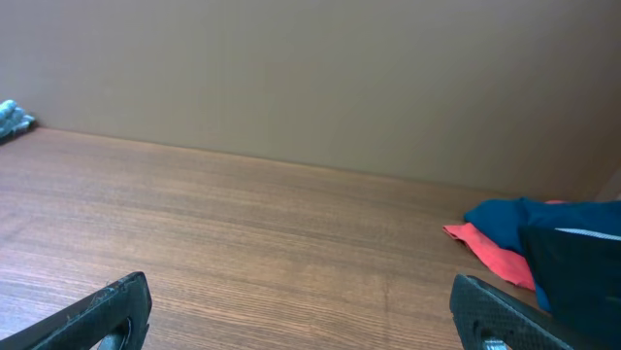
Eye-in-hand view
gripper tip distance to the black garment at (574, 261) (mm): 395
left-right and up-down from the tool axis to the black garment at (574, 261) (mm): right: 296 and down: 161
